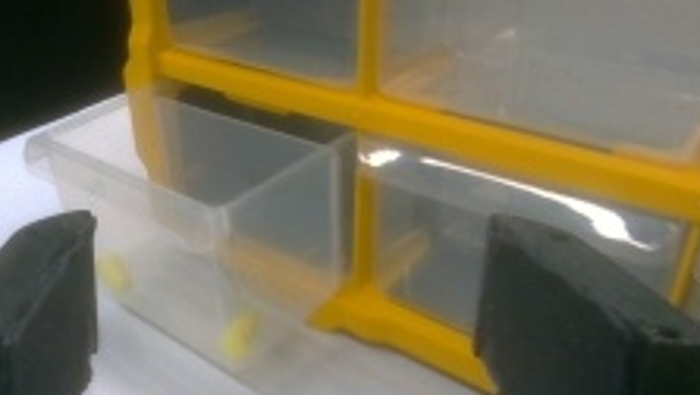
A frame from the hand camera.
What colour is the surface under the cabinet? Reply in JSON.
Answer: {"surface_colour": "white"}
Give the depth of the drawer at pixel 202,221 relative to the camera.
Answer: About 23.1 cm.
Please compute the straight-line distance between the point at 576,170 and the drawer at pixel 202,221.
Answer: It comes to 12.4 cm.
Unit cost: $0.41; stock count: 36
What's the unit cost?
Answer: The unit cost is $0.41.
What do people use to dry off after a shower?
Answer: A towel
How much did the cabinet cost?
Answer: I can't tell the cabinet's price from the photo.
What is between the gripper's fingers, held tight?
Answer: Nothing, it's not gripping anything
